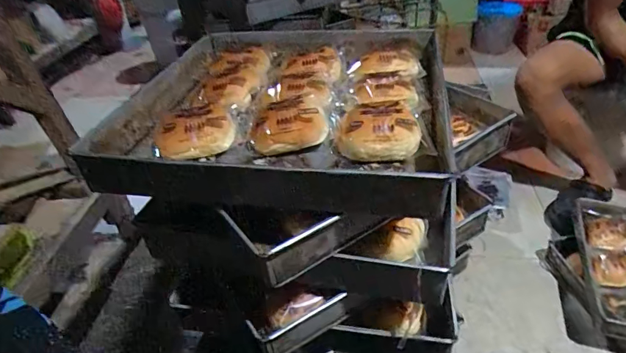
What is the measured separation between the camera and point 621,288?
3.304ft

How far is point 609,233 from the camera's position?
3.729 ft

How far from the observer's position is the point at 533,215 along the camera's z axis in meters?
1.333

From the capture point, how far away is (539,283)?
1.141 meters

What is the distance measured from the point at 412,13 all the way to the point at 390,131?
1.772 m

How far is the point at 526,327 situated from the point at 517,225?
382 mm

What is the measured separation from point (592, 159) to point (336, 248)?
155.6 centimetres

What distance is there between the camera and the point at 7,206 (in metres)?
1.002

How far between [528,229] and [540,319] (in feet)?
1.099

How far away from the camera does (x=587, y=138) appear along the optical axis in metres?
1.527

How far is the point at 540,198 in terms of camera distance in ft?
4.563

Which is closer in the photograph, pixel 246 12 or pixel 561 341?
pixel 561 341

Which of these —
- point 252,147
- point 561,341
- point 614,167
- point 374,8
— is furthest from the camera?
point 374,8

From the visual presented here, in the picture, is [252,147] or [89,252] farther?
[89,252]

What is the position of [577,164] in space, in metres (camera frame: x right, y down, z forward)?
(1.048, -0.047, 1.621)

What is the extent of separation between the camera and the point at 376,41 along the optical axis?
70.1 cm

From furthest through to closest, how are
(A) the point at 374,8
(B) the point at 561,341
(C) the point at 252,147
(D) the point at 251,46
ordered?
1. (A) the point at 374,8
2. (B) the point at 561,341
3. (D) the point at 251,46
4. (C) the point at 252,147

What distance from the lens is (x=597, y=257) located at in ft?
3.581

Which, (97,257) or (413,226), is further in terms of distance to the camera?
(97,257)

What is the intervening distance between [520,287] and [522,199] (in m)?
0.370

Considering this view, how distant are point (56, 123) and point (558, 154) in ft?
5.680

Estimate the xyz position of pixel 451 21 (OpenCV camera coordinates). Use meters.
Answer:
(0.786, -0.883, 2.324)

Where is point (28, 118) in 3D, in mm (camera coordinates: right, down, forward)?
(-1537, -311, 2207)
